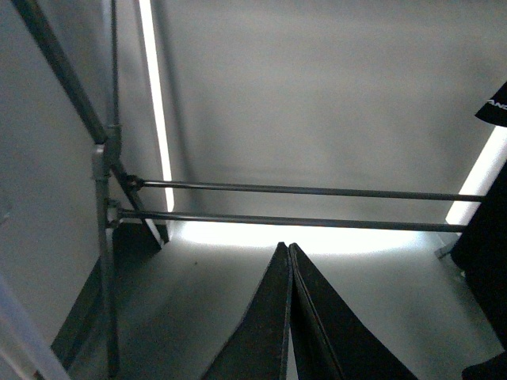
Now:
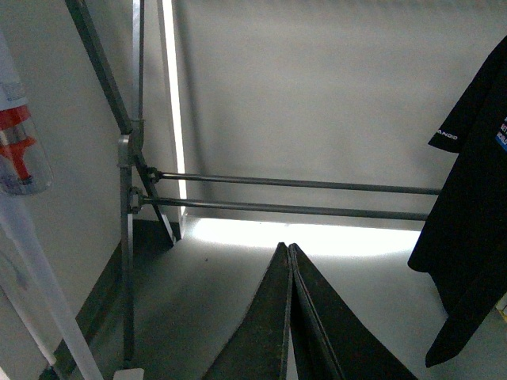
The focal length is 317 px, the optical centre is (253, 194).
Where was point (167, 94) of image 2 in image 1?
[148, 94]
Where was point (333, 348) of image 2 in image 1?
on the gripper
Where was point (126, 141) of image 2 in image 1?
[100, 151]
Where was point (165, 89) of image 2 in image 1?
[146, 89]
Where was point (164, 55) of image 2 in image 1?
[143, 52]
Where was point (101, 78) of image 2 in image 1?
[66, 87]
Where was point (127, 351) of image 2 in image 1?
[112, 367]
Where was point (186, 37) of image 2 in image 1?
[167, 32]
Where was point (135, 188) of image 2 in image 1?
[113, 201]
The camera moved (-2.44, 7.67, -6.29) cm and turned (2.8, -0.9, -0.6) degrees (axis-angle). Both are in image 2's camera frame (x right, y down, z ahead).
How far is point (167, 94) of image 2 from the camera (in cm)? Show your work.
Same point in image 1: (148, 94)
Lens distortion: small
With the camera's turn undone = (148, 94) rotated by (-2.8, 0.9, 0.6) degrees = (156, 110)
Disparity in y = 110 − 94 = 16 px
Pixels from centre = 110 − 194 = -84 px
Depth = (focal length × move down − pixels from centre × move ahead) ÷ disparity = (317 × 7.67 − (-84) × (-6.29)) ÷ 16 = (2431.39 − 528.36) ÷ 16 = 1903.03 ÷ 16 = 118.9 cm
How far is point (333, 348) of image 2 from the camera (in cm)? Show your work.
Same point in image 1: it moves with the camera, so can't triangulate
Depth ≈ 6.1 cm
